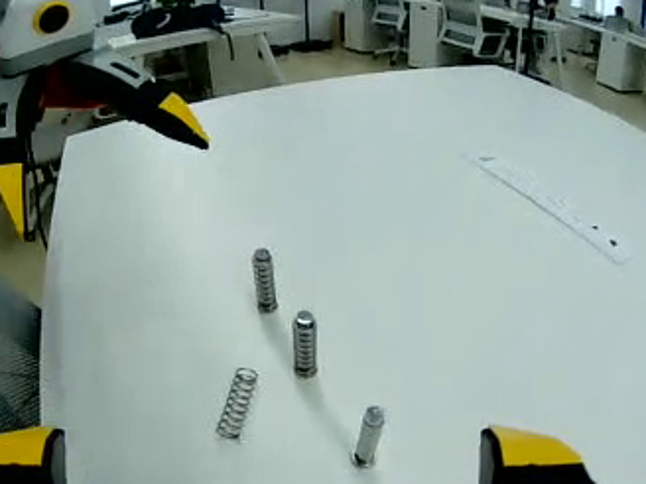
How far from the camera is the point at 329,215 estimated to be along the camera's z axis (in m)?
0.468

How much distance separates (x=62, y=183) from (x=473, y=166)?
62.8 centimetres

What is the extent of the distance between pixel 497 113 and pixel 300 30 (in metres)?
4.561

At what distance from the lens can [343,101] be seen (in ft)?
2.635

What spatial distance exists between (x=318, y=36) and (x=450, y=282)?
5.114 meters

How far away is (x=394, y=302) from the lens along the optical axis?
359 mm

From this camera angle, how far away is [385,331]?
33.1 centimetres

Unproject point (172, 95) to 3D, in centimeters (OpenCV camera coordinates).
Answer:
(-11.1, -11.1, 28.4)

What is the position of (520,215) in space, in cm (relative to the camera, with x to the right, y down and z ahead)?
(24.6, -3.2, 47.3)

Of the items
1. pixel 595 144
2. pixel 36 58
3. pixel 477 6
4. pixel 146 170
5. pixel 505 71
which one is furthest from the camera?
pixel 477 6

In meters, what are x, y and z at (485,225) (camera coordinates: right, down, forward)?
(0.188, -0.019, 0.455)

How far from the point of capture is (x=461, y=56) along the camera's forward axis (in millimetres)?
3717

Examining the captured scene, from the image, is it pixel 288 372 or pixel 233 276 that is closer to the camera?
pixel 288 372

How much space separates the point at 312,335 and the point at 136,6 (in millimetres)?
4469

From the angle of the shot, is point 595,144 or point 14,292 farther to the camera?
point 595,144

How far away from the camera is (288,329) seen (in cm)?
33.4

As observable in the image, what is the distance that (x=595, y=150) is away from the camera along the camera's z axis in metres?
0.652

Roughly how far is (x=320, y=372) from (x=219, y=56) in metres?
2.955

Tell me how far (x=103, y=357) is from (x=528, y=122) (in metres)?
0.815

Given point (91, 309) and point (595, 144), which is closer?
point (91, 309)

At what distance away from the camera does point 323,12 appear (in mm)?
4613

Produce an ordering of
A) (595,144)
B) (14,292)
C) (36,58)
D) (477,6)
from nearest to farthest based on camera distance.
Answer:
1. (36,58)
2. (14,292)
3. (595,144)
4. (477,6)

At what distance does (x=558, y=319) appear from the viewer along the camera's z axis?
13.17 inches
